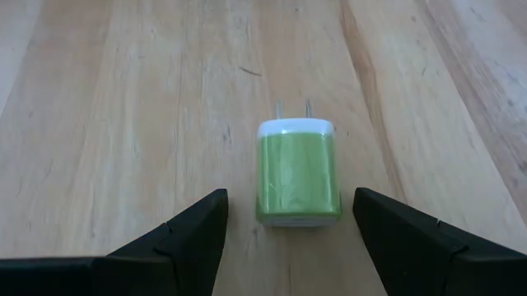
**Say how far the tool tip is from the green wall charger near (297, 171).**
About 2.7 centimeters.

